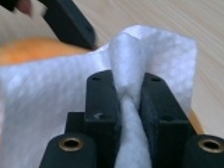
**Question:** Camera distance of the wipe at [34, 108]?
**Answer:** I'd estimate 98 millimetres.

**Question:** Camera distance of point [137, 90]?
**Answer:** I'd estimate 95 millimetres.

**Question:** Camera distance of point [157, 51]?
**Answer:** I'd estimate 127 millimetres.

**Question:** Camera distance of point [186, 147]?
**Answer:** I'd estimate 69 millimetres.

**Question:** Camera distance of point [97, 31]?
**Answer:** I'd estimate 311 millimetres.

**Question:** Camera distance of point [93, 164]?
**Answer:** I'd estimate 61 millimetres.

